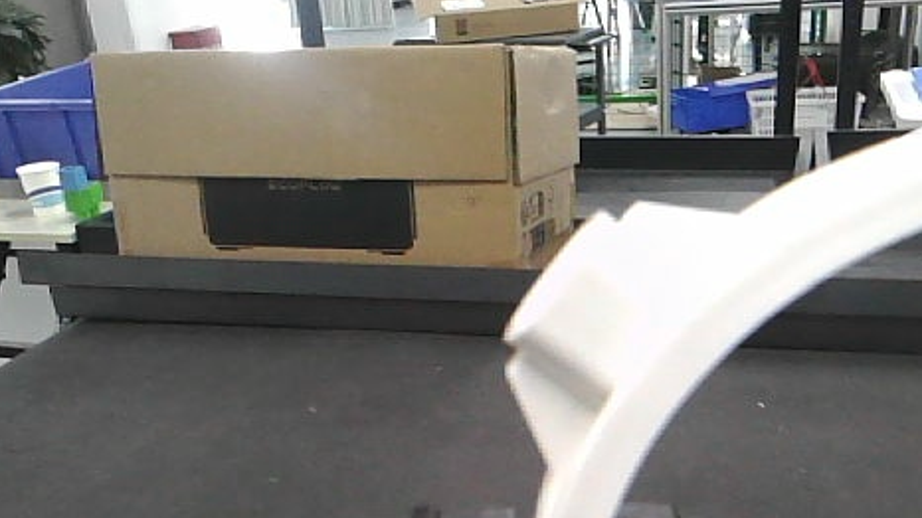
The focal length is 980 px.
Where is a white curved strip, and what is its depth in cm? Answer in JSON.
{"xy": [653, 293], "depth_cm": 8.8}
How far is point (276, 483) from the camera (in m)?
0.79
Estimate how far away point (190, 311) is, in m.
1.10
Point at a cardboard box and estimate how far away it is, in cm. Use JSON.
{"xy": [349, 155], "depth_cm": 100.5}
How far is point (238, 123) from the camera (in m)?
1.02
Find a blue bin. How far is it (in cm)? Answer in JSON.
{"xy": [36, 117], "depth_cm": 175.8}
